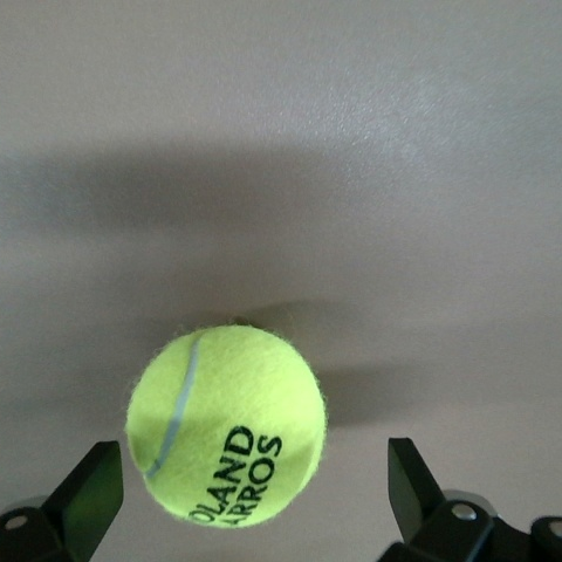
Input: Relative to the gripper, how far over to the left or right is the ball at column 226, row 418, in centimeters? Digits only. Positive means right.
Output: -0.7
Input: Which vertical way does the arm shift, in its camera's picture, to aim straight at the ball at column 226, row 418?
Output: up
